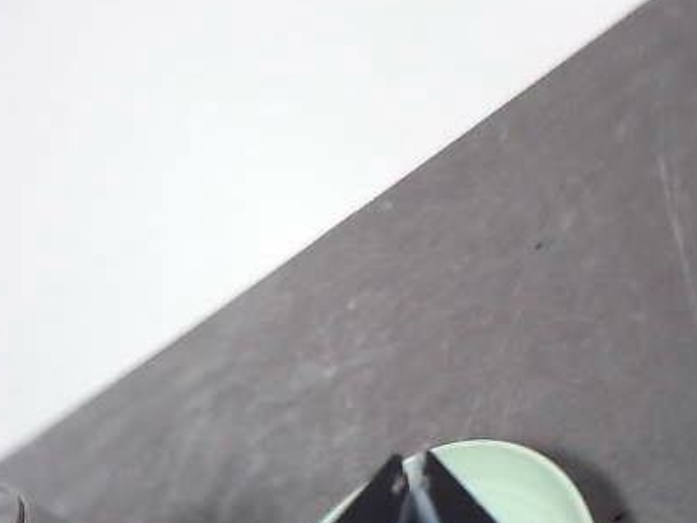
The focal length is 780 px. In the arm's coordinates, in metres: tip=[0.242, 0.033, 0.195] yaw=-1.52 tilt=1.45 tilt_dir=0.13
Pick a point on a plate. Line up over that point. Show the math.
Plate: at (530, 516)
Going straight down, the gripper lands: below the picture
Gap right in the picture ≈ -0.044 m
Gap up in the picture ≈ 0.163 m
Picture right, in the arm's axes = (cos(yaw), sin(yaw)) = (cos(-1.52), sin(-1.52)) = (0.051, -0.999)
Picture up, in the arm's axes = (-sin(yaw), cos(yaw)) = (0.999, 0.051)
Move = gap right * picture right + gap up * picture up = -0.044 * (0.051, -0.999) + 0.163 * (0.999, 0.051) = (0.161, 0.052) m
New position = tip + move = (0.242, 0.033) + (0.161, 0.052) = (0.403, 0.085) m
Distance to move = sqrt(0.161^2 + 0.052^2) = 0.169 m
Lined up before the move (within 0.02 m)? 0.169 >= 0.02, so no
